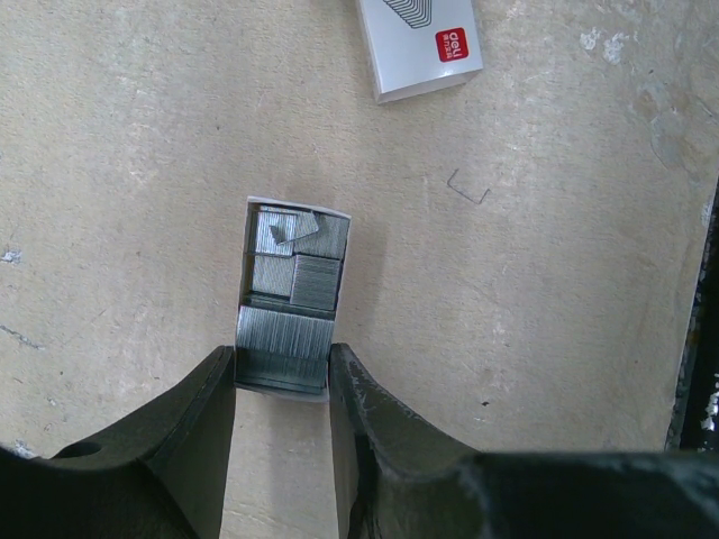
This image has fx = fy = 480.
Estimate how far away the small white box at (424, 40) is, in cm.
13.3
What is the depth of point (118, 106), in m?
0.159
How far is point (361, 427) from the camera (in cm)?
8.4
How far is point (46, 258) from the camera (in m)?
0.166
